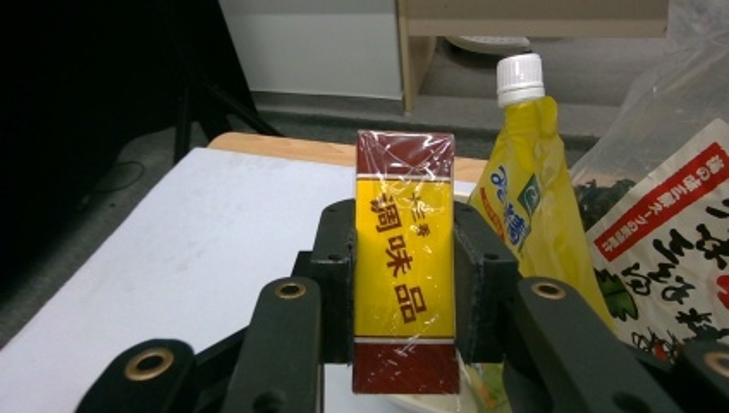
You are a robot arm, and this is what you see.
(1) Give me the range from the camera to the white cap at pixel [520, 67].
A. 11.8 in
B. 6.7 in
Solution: B
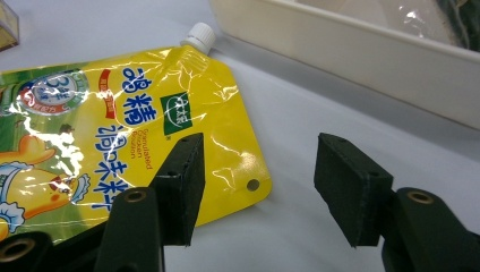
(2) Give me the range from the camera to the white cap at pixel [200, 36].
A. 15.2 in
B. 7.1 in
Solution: B
